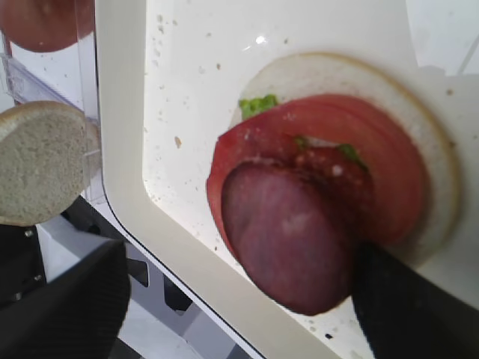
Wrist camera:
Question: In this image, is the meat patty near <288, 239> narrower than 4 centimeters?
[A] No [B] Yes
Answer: [A] No

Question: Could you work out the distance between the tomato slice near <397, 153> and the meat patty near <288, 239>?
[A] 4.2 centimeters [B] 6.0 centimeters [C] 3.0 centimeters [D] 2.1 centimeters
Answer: [A] 4.2 centimeters

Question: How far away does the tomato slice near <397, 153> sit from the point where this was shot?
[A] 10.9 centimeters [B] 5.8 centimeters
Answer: [A] 10.9 centimeters

